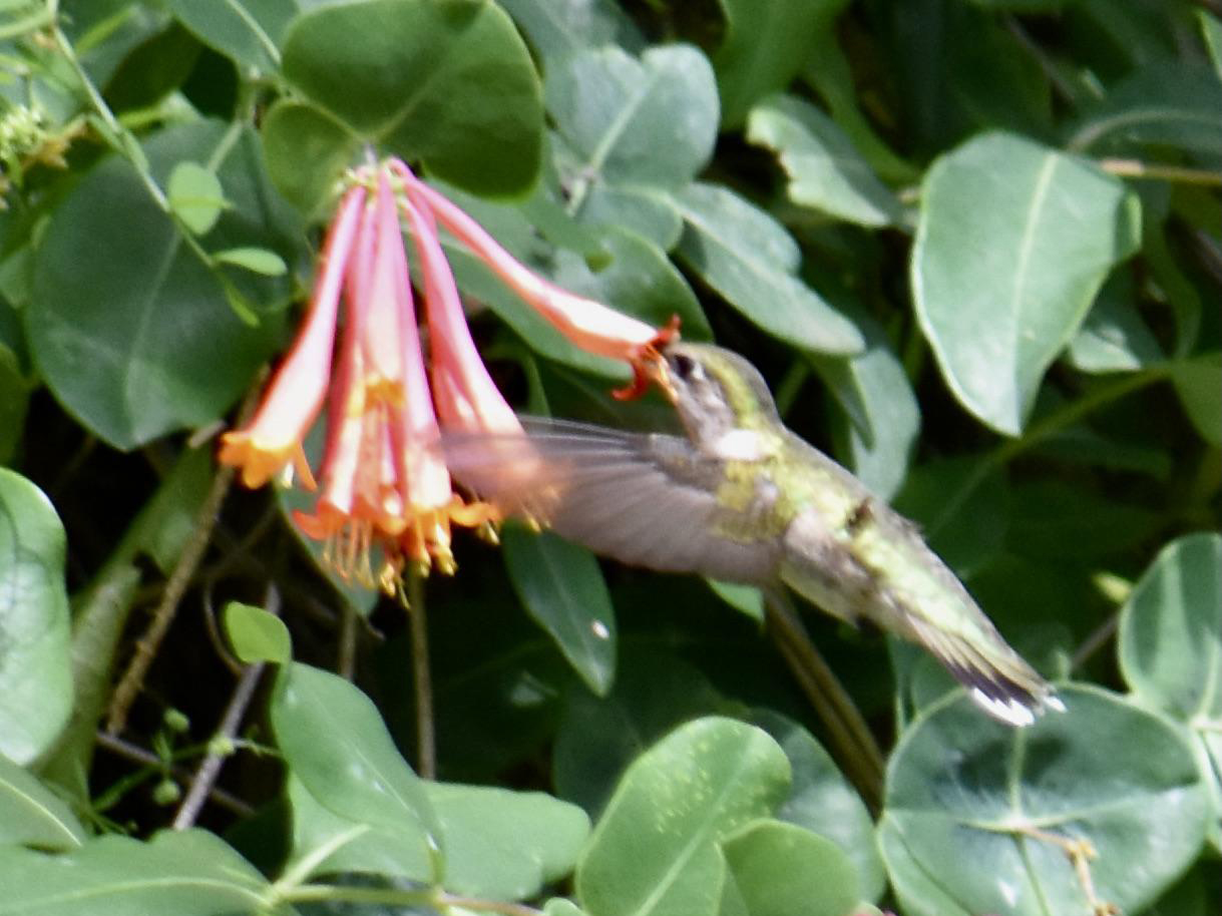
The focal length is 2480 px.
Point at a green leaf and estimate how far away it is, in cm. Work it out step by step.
Position in the image: (146, 298)
Edge pixels: (112, 445), (188, 124)
Size in pixels = sqrt((188 - 112)^2 + (445 - 124)^2) = 330 px
Physical size: about 4.4 cm
Depth = focal length * physical size / size in pixels = 2480 * 4.4 / 330 = 33.1 cm
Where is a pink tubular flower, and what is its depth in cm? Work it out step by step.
Position in the image: (396, 380)
Edge pixels: (334, 567), (458, 211)
Size in pixels = sqrt((458 - 334)^2 + (567 - 211)^2) = 377 px
Physical size: about 4.8 cm
Depth = focal length * physical size / size in pixels = 2480 * 4.8 / 377 = 31.6 cm
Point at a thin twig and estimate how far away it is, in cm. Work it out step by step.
Position in the image: (176, 585)
Edge pixels: (110, 732), (264, 369)
Size in pixels = sqrt((264 - 110)^2 + (732 - 369)^2) = 394 px
Physical size: about 5.5 cm
Depth = focal length * physical size / size in pixels = 2480 * 5.5 / 394 = 34.6 cm
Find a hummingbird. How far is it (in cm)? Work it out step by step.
Position in the image: (747, 517)
Edge pixels: (448, 439), (1060, 703)
Size in pixels = sqrt((1060 - 448)^2 + (703 - 439)^2) = 667 px
Physical size: about 9.5 cm
Depth = focal length * physical size / size in pixels = 2480 * 9.5 / 667 = 35.3 cm
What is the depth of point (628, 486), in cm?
32.9
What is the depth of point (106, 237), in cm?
33.0
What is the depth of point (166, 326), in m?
0.332
